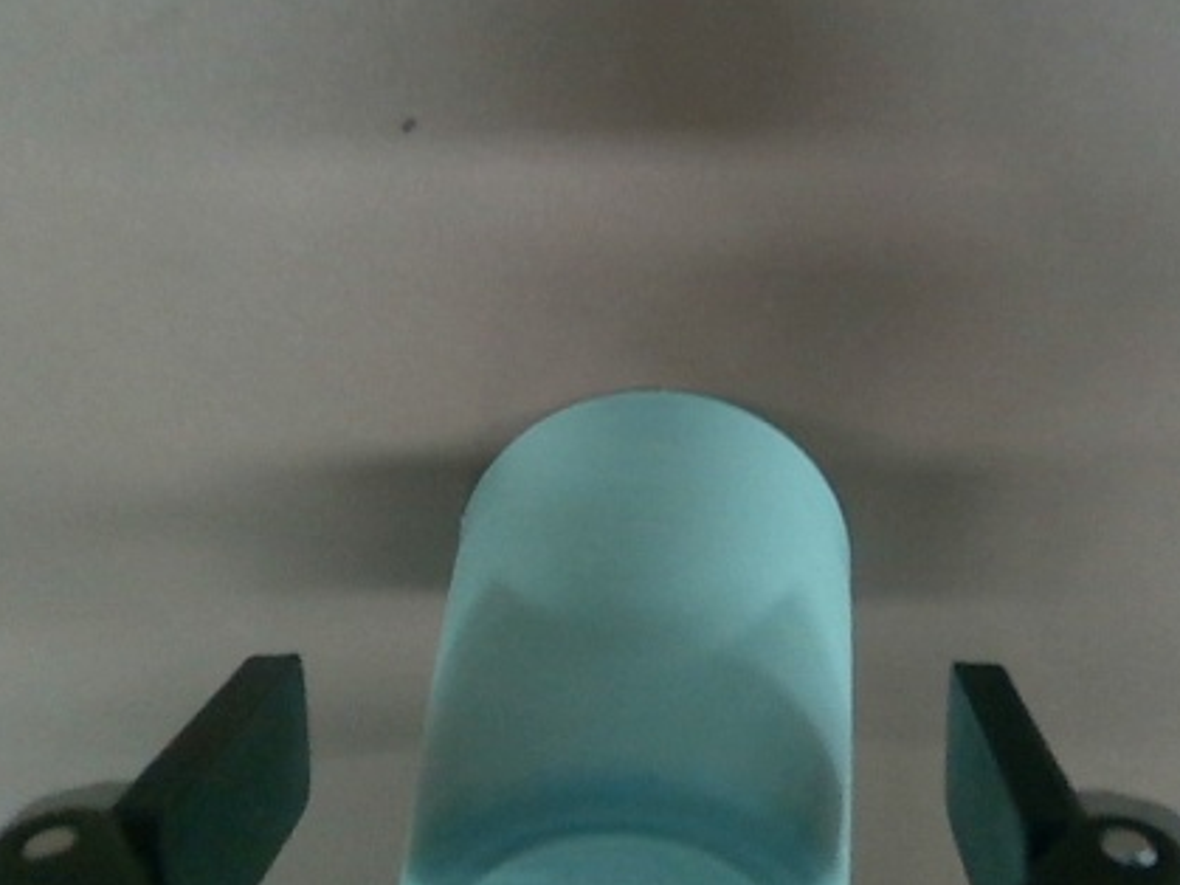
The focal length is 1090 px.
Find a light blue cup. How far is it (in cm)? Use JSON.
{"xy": [637, 753], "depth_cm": 12.5}
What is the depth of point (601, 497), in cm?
17.2
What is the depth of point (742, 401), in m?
0.195
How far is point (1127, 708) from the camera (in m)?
0.217
